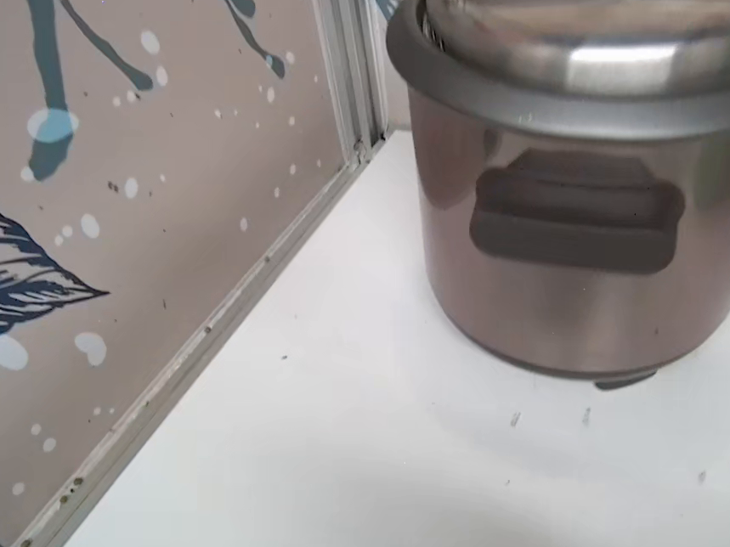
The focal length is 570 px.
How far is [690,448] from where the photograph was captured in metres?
0.286

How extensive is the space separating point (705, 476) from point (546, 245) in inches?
6.32

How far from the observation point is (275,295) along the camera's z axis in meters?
0.427

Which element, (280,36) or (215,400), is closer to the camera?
(215,400)

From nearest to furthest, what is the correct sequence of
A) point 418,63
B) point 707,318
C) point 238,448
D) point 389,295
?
1. point 418,63
2. point 707,318
3. point 238,448
4. point 389,295

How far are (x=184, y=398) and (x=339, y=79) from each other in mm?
337

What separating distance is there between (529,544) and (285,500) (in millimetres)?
130

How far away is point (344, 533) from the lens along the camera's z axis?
0.285 meters

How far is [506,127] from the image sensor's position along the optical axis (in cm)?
21.3

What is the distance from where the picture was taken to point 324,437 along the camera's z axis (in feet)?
1.082

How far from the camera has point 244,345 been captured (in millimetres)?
394

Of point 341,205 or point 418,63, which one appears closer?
point 418,63

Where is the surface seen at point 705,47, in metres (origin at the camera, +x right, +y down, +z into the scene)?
(0.120, -0.073, 0.199)

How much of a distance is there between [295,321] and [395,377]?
0.292ft

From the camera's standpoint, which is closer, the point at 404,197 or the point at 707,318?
the point at 707,318

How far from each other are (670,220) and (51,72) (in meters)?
0.332

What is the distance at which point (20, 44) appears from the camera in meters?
0.332

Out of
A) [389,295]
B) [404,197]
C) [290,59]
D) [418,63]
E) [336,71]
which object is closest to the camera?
[418,63]

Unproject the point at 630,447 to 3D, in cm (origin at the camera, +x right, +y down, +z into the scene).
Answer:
(14.4, 8.8, 29.2)

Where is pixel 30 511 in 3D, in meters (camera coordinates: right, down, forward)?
(-0.213, 0.145, 0.374)

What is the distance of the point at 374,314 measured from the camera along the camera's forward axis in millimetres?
395

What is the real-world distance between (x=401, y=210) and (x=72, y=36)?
0.800ft

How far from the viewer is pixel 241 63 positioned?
475 millimetres
